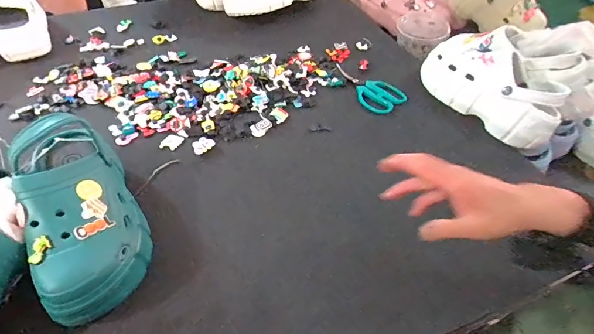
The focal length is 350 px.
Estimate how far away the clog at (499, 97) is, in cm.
62.9
